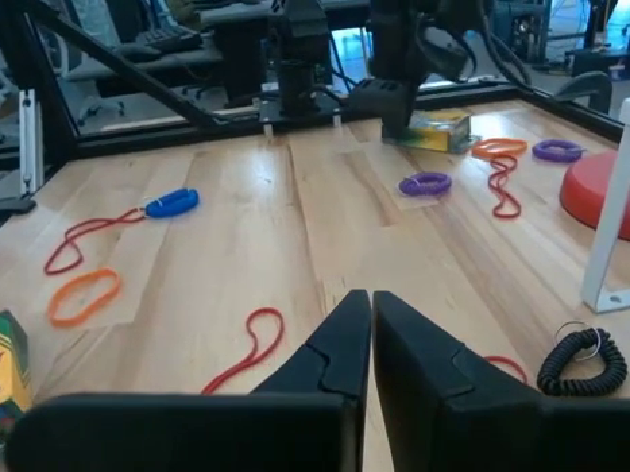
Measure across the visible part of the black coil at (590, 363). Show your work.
Physical span ≈ 4.3 cm
Edge pixels: (542, 363), (625, 363)
Span in the image = 625 − 542 = 83 px
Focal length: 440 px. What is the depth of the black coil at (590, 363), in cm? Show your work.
Depth = focal length × physical span / span in the image = 440 × 4.3 / 83 = 22.8 cm
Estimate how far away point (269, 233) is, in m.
0.41
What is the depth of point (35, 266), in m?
0.40
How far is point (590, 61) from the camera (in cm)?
352.1
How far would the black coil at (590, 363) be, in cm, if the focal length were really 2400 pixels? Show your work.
Depth = focal length × physical span / span in the image = 2400 × 4.3 / 83 = 124.3 cm
